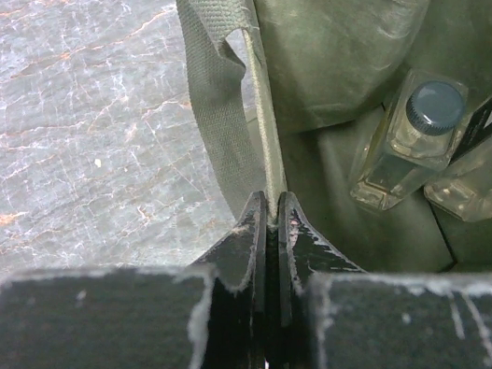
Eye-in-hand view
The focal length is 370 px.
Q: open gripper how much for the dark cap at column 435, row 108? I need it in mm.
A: 38 mm
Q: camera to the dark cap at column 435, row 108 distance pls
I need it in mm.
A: 238 mm
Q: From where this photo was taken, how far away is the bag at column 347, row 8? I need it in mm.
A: 205 mm
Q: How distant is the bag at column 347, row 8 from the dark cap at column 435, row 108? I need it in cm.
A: 8.9 cm
